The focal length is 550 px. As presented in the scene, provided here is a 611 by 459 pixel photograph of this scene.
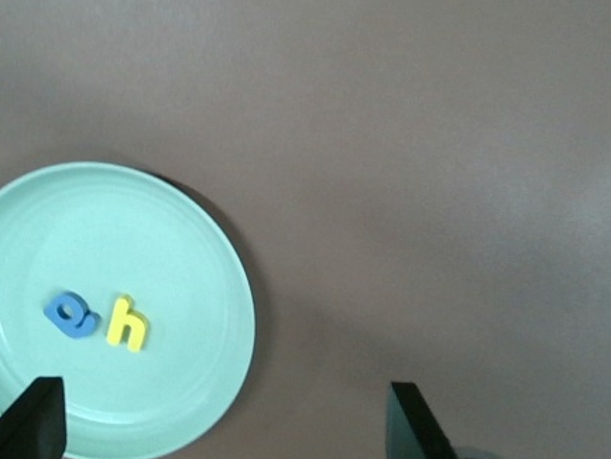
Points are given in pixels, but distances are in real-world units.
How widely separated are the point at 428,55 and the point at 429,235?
11.1cm

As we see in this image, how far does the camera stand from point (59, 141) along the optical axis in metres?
0.339

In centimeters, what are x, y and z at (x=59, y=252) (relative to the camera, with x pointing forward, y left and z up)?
(35.0, 16.2, -1.5)

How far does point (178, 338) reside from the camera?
363 millimetres

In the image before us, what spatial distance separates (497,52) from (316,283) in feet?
0.591

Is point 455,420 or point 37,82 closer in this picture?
point 37,82

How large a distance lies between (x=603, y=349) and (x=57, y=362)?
14.34 inches

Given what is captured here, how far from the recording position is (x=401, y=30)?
32.8 cm

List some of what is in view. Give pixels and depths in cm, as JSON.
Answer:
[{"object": "blue letter", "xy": [69, 311], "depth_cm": 35.9}, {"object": "green plate", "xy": [19, 239], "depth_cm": 34.5}]

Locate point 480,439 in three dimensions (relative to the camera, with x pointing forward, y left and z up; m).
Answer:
(0.389, -0.118, -0.143)

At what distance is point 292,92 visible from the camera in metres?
0.335

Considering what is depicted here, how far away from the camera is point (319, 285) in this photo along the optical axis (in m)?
0.363

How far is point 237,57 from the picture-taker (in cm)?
33.0

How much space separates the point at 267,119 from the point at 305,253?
8.9 cm

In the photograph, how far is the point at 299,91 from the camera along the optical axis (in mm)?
335

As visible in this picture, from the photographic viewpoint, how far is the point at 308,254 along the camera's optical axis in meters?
0.358

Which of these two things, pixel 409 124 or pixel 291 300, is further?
pixel 291 300
